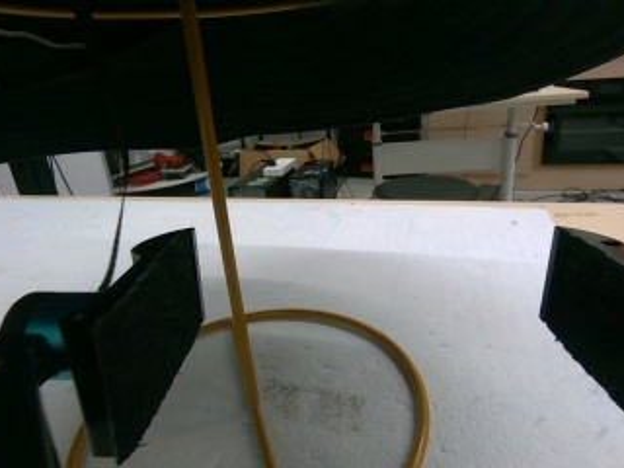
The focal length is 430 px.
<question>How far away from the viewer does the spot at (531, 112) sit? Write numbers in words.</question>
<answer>two hundred thirty-five centimetres</answer>
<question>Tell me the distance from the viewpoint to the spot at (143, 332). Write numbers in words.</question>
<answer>seven centimetres</answer>
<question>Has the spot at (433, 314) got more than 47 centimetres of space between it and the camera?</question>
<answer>no</answer>
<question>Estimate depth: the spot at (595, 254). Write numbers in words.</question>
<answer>eight centimetres</answer>
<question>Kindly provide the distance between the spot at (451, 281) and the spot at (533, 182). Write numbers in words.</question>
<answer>two hundred forty-seven centimetres</answer>
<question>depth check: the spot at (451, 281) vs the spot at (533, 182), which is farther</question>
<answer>the spot at (533, 182)</answer>
